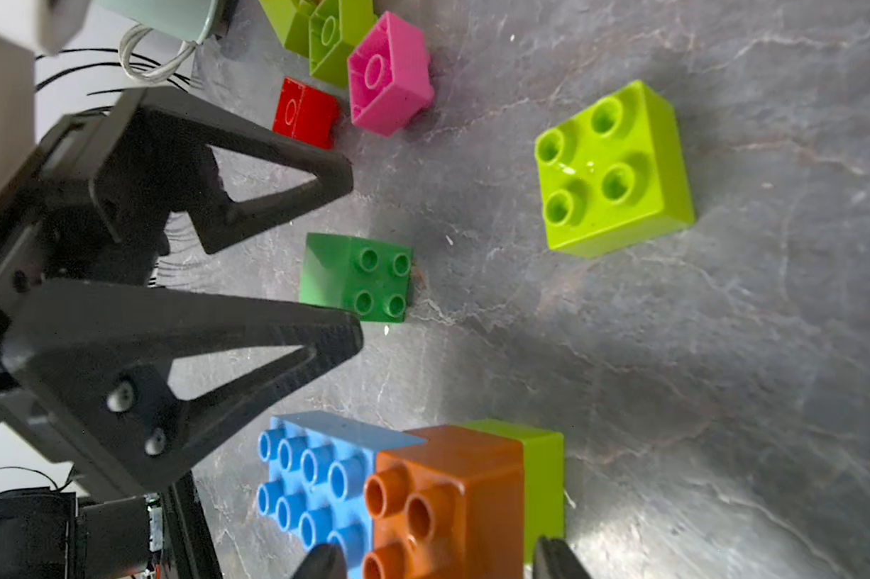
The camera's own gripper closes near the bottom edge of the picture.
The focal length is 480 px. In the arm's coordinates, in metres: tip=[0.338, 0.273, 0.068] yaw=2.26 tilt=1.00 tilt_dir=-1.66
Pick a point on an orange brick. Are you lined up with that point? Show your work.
Orange brick: at (448, 531)
Spot straight below the gripper: (464, 555)
Offset right in the image ≈ -0.003 m
Offset up in the image ≈ 0.005 m
Image right, in the arm's axes = (cos(yaw), sin(yaw)) = (cos(2.26), sin(2.26)) = (-0.636, 0.772)
Image up, in the arm's axes = (-sin(yaw), cos(yaw)) = (-0.772, -0.636)
Move = offset right × image right + offset up × image up = -0.003 × (-0.636, 0.772) + 0.005 × (-0.772, -0.636) = (-0.002, -0.005) m
Target = tip + move = (0.338, 0.273) + (-0.002, -0.005) = (0.336, 0.268) m
Distance to move = √((-0.002)² + (-0.005)²) = 0.005 m
Lined up (within 0.02 m)? 0.005 < 0.02, so yes
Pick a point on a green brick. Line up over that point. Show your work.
Green brick: at (358, 278)
Spot straight below the gripper: (464, 555)
Offset right in the image ≈ -0.086 m
Offset up in the image ≈ 0.072 m
Image right, in the arm's axes = (cos(yaw), sin(yaw)) = (cos(2.26), sin(2.26)) = (-0.636, 0.772)
Image up, in the arm's axes = (-sin(yaw), cos(yaw)) = (-0.772, -0.636)
Move = offset right × image right + offset up × image up = -0.086 × (-0.636, 0.772) + 0.072 × (-0.772, -0.636) = (-0.001, -0.112) m
Target = tip + move = (0.338, 0.273) + (-0.001, -0.112) = (0.337, 0.161) m
Distance to move = √((-0.001)² + (-0.112)²) = 0.112 m
Lined up before moving (within 0.02 m)? 0.112 ≥ 0.02, so no
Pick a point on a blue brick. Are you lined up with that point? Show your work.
Blue brick: at (308, 488)
Spot straight below the gripper: (464, 555)
Offset right in the image ≈ -0.058 m
Offset up in the image ≈ 0.005 m
Image right, in the arm's axes = (cos(yaw), sin(yaw)) = (cos(2.26), sin(2.26)) = (-0.636, 0.772)
Image up, in the arm's axes = (-sin(yaw), cos(yaw)) = (-0.772, -0.636)
Move = offset right × image right + offset up × image up = -0.058 × (-0.636, 0.772) + 0.005 × (-0.772, -0.636) = (0.033, -0.048) m
Target = tip + move = (0.338, 0.273) + (0.033, -0.048) = (0.371, 0.225) m
Distance to move = √(0.033² + (-0.048)²) = 0.058 m
Lined up (within 0.02 m)? 0.058 ≥ 0.02, so no
